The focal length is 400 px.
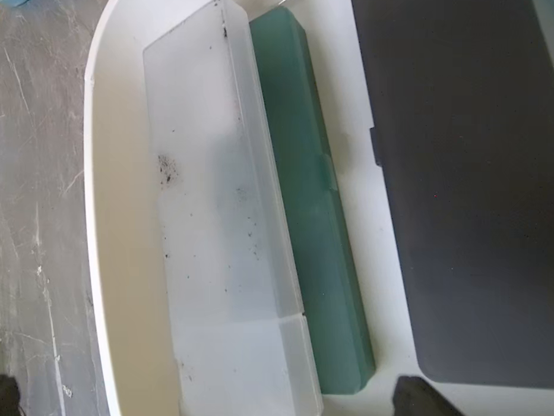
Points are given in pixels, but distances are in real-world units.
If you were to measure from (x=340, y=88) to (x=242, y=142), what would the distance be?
2.78 inches

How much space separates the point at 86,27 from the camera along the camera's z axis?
36.2cm

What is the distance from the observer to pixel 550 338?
171 mm

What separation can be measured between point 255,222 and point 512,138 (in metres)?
0.110

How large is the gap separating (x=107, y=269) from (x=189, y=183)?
66 millimetres

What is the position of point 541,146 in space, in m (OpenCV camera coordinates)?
(0.099, -0.023, 0.176)

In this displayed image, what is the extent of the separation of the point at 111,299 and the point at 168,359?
0.045 meters

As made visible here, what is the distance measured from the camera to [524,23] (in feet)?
0.592

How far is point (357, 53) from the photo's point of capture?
0.236 metres

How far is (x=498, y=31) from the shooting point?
18.4 cm

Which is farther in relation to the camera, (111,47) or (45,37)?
(45,37)

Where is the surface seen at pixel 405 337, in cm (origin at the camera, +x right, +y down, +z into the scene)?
(5.9, 5.7, 21.7)

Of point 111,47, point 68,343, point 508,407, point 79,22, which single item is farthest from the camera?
point 79,22

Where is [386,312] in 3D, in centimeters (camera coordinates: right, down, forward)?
(5.2, 4.8, 22.1)

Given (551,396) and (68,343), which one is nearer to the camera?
(551,396)

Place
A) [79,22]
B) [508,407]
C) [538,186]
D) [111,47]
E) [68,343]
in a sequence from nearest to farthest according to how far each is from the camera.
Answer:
[538,186]
[508,407]
[111,47]
[68,343]
[79,22]

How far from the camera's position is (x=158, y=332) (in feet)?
0.750

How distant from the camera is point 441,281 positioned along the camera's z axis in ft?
0.617

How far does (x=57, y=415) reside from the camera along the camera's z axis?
0.332 m

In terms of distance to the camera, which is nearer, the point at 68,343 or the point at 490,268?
the point at 490,268

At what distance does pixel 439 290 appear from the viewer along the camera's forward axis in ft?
0.617

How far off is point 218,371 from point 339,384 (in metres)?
0.056

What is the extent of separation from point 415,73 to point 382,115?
0.073 feet
